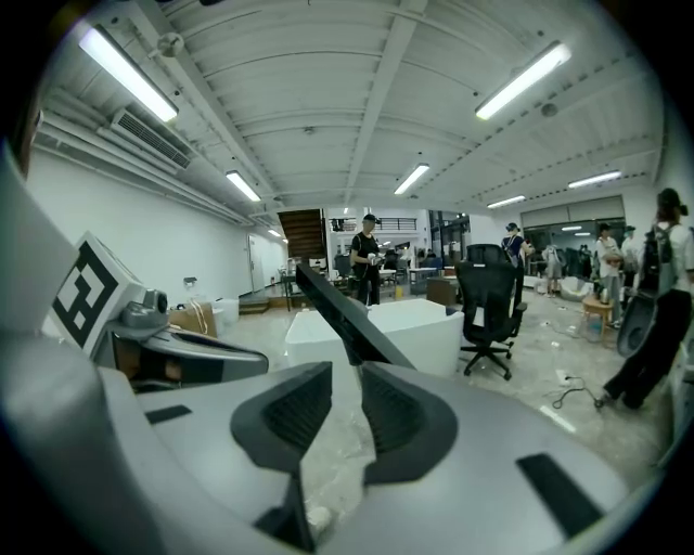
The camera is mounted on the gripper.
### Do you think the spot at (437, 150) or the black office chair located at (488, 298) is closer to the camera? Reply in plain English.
The black office chair located at (488, 298) is the nearer one.

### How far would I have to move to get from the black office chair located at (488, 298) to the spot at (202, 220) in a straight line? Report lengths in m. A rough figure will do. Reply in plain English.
approx 4.8 metres

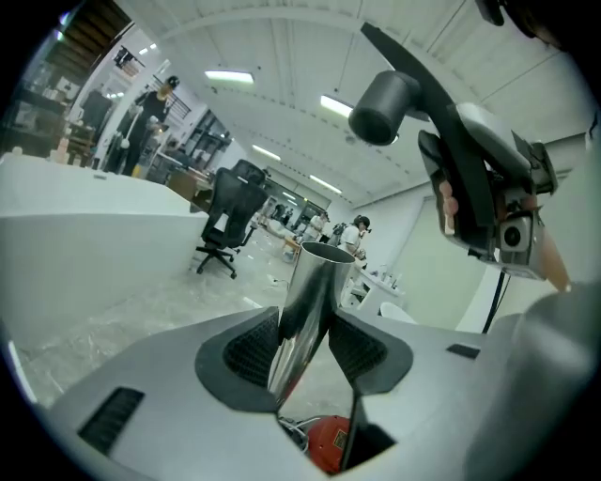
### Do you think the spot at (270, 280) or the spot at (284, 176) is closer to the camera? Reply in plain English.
The spot at (270, 280) is the nearer one.

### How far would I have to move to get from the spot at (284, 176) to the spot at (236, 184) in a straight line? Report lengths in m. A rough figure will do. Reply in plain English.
approx 3.9 metres

